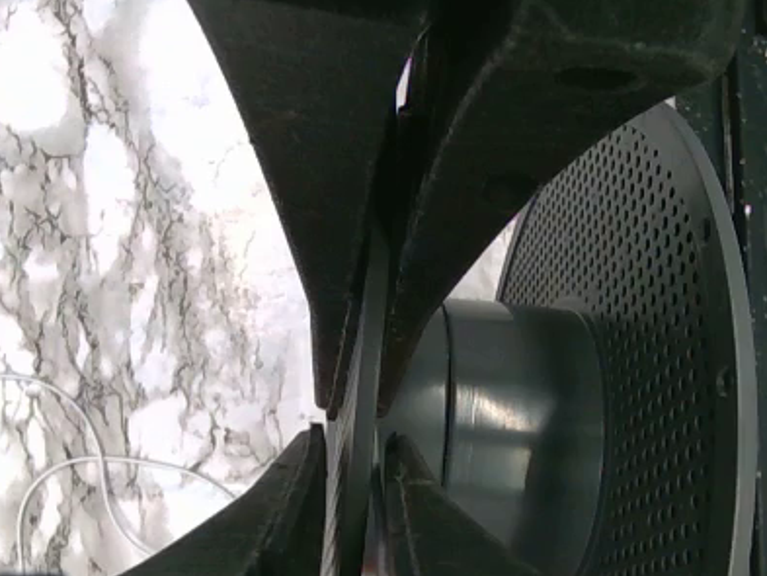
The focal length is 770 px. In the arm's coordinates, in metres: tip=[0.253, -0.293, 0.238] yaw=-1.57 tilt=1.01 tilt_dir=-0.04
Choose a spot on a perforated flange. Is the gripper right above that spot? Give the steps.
Perforated flange: at (625, 239)
Where the gripper would land: (353, 443)
Offset right in the picture: about 0.063 m
Offset up in the picture: about 0.046 m
Picture right, in the arm's axes = (cos(yaw), sin(yaw)) = (cos(-1.57), sin(-1.57)) = (0.001, -1.000)
Picture up, in the arm's axes = (-sin(yaw), cos(yaw)) = (1.000, 0.001)
Move = offset right * picture right + offset up * picture up = 0.063 * (0.001, -1.000) + 0.046 * (1.000, 0.001) = (0.046, -0.063) m
New position = tip + move = (0.253, -0.293) + (0.046, -0.063) = (0.299, -0.356) m
Distance to move = sqrt(0.046^2 + (-0.063)^2) = 0.078 m
Lined up (within 0.02 m)? 0.078 >= 0.02, so no
